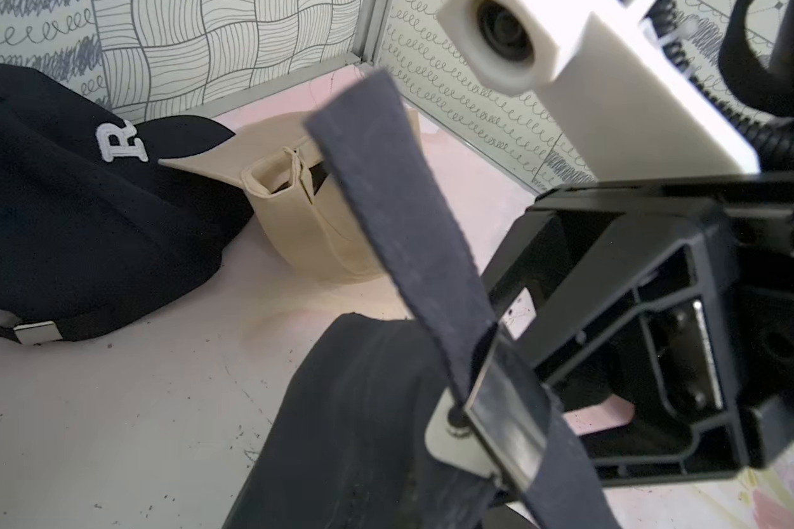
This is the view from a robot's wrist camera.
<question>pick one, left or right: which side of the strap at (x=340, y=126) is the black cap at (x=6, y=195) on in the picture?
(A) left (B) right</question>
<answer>(A) left</answer>
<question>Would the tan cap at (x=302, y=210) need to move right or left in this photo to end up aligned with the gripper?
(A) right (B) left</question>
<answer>(A) right</answer>
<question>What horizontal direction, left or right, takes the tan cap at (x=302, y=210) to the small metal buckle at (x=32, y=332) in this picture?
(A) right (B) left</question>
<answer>(B) left</answer>
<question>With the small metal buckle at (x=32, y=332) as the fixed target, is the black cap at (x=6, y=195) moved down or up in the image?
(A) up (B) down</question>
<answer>(B) down</answer>
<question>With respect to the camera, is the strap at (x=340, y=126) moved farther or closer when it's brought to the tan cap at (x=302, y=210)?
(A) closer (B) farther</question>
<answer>(B) farther</answer>
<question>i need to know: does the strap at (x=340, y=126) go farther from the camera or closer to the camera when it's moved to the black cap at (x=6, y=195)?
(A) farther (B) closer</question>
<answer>(A) farther</answer>
